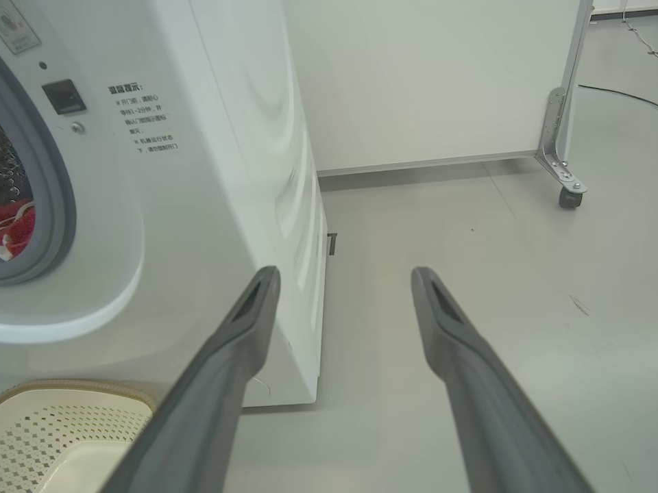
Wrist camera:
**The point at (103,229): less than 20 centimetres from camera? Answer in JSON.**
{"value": false}

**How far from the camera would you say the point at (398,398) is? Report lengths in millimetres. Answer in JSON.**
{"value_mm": 520}

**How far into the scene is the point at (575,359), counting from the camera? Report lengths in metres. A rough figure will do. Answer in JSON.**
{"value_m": 0.52}

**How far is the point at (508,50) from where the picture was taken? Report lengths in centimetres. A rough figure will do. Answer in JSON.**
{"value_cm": 77}

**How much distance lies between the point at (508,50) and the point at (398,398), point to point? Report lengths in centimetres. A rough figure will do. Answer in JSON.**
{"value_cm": 78}

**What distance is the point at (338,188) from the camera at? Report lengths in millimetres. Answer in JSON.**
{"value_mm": 1068}

